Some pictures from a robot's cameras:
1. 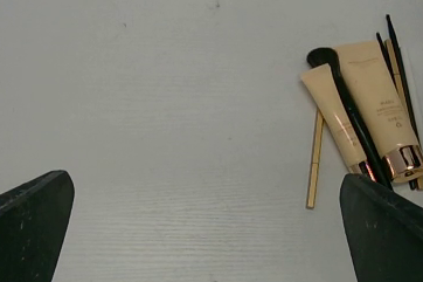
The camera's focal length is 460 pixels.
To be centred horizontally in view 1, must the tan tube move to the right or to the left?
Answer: Left
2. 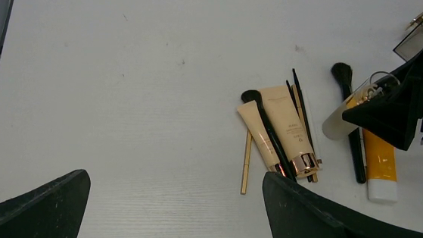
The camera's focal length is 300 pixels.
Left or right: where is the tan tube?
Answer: Right
